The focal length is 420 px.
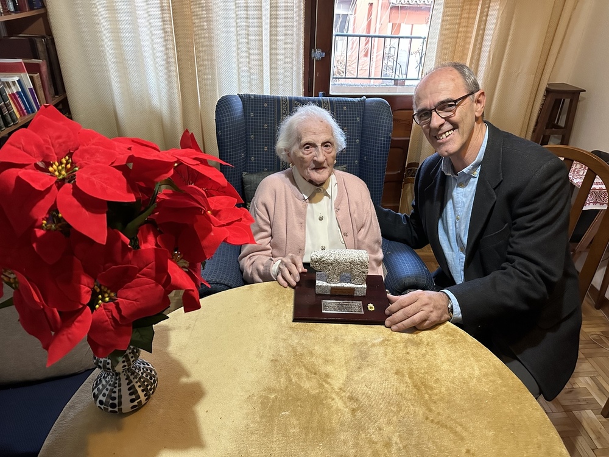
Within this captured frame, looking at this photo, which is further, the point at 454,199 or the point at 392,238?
the point at 392,238

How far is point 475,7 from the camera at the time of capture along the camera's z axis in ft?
8.09

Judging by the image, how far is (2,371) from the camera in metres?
1.21

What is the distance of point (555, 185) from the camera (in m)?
1.25

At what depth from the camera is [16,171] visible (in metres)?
0.54

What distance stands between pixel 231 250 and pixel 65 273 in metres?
1.15

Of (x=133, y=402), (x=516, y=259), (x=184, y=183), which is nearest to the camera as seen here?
(x=184, y=183)

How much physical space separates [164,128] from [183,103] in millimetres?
194

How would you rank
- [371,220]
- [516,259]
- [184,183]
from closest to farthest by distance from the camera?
1. [184,183]
2. [516,259]
3. [371,220]

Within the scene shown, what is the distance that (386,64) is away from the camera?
9.05 ft

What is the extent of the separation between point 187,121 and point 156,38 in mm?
468

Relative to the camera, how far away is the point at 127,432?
2.89 ft

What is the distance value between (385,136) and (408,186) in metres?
0.99

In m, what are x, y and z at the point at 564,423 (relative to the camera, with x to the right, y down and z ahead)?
(1.11, 0.83, 1.78)

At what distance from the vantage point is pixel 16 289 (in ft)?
2.07

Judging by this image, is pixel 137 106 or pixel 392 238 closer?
pixel 392 238

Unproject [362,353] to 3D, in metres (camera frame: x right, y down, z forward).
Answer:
(0.15, 0.33, 1.11)

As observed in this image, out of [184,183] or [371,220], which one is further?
[371,220]

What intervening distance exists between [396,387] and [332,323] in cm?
27

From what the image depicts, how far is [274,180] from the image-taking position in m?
1.76

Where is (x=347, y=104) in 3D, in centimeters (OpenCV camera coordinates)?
(21, -62, 209)

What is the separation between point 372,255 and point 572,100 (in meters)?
1.93

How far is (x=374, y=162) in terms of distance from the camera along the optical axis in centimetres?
209
